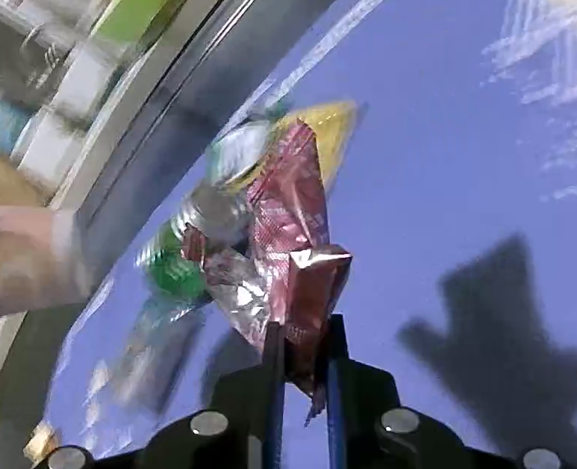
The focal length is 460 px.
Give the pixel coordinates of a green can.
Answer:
(175, 269)

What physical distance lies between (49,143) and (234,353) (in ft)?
3.99

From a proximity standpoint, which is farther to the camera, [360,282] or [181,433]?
[360,282]

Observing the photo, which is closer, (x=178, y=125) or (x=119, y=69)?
(x=178, y=125)

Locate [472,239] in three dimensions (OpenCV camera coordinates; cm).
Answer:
(8.1, 0.2, 19.1)

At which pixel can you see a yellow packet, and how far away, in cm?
(335, 131), 31.7 cm

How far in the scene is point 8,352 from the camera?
3.326 ft

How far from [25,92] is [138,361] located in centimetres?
119.1

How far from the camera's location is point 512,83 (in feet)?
0.67

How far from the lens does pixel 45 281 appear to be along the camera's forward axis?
22.9 cm

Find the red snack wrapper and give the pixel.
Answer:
(294, 250)

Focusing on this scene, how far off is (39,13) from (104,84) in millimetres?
306

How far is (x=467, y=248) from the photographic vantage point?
191mm

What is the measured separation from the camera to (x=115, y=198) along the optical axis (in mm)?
817

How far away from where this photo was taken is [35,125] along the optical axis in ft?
4.02

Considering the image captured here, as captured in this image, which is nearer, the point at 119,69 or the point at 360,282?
the point at 360,282

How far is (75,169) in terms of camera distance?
79.4 centimetres

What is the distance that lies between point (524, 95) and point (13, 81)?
4.872 ft

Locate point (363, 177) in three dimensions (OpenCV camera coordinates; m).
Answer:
(0.045, -0.035, 0.275)

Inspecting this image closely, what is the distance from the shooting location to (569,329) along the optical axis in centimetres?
13.8
